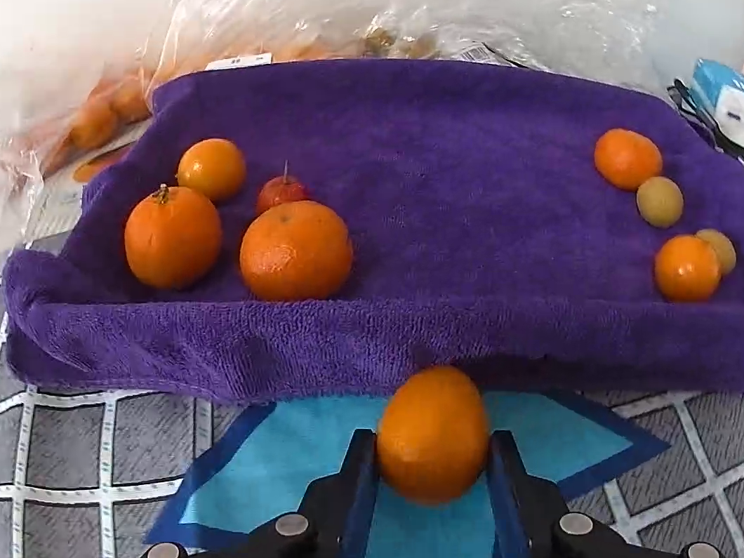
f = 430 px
Query: If a plate must go to the left of both the small red fruit at column 283, row 191 and the blue star in the image, which one must it go beside, the blue star or the small red fruit at column 283, row 191?
Result: the small red fruit
Query: If you packed items into a bag while scanning the picture left to right, would the orange at column 434, row 443 go in after the small red fruit at column 283, row 191?
Result: yes
Query: With one ping from a sonar on the camera, would it pick up the echo off the blue star before the one off the small red fruit at column 283, row 191?
Result: yes
